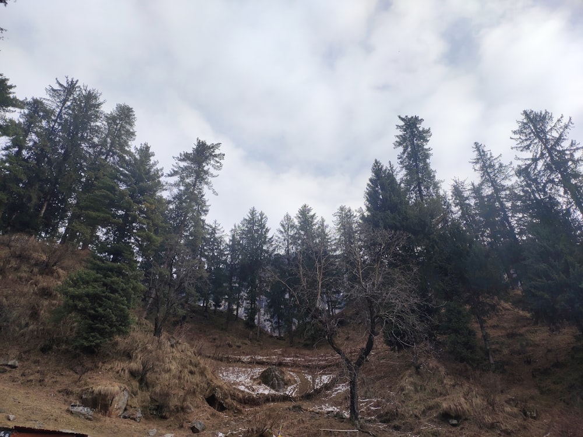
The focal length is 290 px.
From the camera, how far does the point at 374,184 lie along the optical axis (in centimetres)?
2322

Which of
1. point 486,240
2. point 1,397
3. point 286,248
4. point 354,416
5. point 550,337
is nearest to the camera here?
point 1,397

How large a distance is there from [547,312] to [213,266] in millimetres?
35125

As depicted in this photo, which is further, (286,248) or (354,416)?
(286,248)

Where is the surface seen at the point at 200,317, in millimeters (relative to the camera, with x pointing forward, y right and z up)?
(37969, -12059, -13145)

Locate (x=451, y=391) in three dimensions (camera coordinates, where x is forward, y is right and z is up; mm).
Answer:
(13945, 7819, -8445)

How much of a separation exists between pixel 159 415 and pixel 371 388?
36.8 feet

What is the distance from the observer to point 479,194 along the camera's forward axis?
2781 cm

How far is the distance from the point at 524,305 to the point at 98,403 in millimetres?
22375

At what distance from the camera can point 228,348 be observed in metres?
27.3

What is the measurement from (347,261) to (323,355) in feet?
48.3

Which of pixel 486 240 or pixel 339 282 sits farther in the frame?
pixel 486 240

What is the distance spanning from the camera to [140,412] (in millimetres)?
11078

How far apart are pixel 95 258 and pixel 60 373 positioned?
5121 mm

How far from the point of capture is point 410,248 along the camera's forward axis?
1980 cm

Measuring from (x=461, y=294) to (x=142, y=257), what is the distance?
1968 cm

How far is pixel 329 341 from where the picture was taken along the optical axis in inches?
520

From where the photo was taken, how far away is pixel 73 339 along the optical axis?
1266 cm

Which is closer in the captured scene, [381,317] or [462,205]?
[381,317]

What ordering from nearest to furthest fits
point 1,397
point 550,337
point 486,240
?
point 1,397
point 550,337
point 486,240

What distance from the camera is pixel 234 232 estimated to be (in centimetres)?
4438

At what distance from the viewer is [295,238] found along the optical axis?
3750 centimetres

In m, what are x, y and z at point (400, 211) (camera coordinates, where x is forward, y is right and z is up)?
(20.58, 7.88, 0.48)
